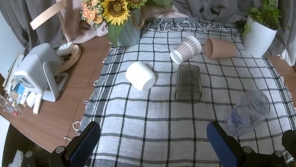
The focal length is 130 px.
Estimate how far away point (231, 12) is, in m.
0.432
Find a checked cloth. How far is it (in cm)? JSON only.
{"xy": [154, 128], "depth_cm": 30.2}
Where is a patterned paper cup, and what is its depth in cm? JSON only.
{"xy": [185, 49], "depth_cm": 39.1}
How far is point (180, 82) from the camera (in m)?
0.375
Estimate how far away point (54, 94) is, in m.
0.367
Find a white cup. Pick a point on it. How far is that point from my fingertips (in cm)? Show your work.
Where the fingertips would meet: at (153, 119), depth: about 13.1 cm
White cup: at (140, 78), depth: about 33.5 cm
Forward = object depth - fingertip depth = 33.5 - 13.1 = 20.4 cm
Right of the fingertips: about -3.3 cm
Down from the fingertips: about -5.3 cm
Distance = sqrt(forward^2 + right^2 + down^2) = sqrt(20.4^2 + (-3.3)^2 + (-5.3)^2) = 21.3 cm
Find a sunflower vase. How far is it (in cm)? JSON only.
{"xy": [127, 34], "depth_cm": 46.8}
